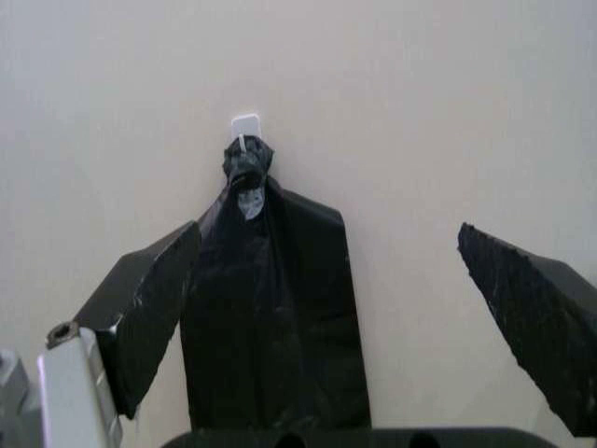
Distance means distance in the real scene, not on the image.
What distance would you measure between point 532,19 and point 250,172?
0.453 m

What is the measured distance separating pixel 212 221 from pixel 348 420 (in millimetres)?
335

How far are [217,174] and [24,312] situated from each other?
45.7 cm

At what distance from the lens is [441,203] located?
491 millimetres

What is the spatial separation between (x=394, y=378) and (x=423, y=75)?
38.4 centimetres

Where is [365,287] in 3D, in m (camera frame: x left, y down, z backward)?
(-0.120, 0.078, -0.522)

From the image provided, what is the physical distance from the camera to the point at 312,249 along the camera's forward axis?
490 millimetres

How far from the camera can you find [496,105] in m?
0.464

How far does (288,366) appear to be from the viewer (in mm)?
489

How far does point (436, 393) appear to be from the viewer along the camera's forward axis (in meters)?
0.529

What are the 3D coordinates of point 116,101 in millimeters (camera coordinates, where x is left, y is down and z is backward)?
(316, -166, -532)

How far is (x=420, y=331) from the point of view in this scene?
1.704 ft

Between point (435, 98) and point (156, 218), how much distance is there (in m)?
0.498

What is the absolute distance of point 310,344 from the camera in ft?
1.625

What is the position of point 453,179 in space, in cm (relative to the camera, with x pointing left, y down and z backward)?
(-25.4, -5.6, -48.4)

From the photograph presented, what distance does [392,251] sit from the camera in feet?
1.671

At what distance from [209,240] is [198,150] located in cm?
12.3

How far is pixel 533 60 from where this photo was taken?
1.477 feet
